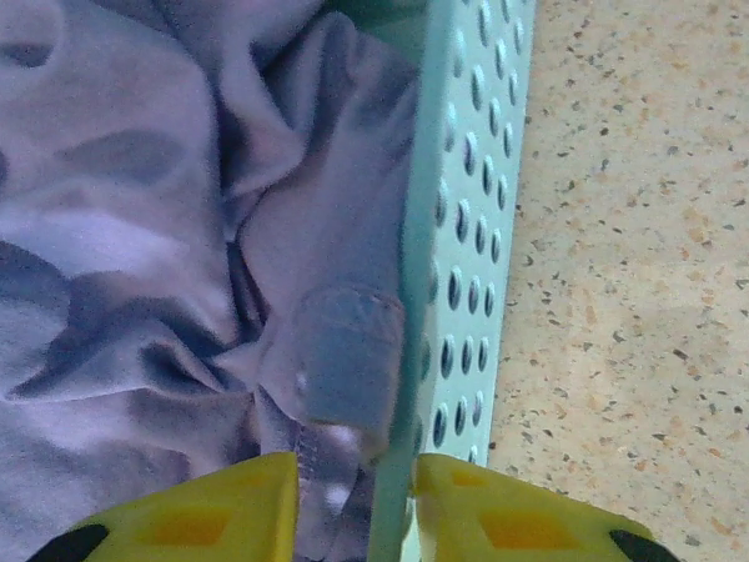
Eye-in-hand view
what's the side-to-side gap from the fingers to the lavender garment at pixel <114, 250>
Answer:
Just about 6 centimeters to the left.
How far past the fingertips, in the pointing direction, is the lavender garment at pixel <114, 250>?
Answer:
Around 5 centimeters forward.
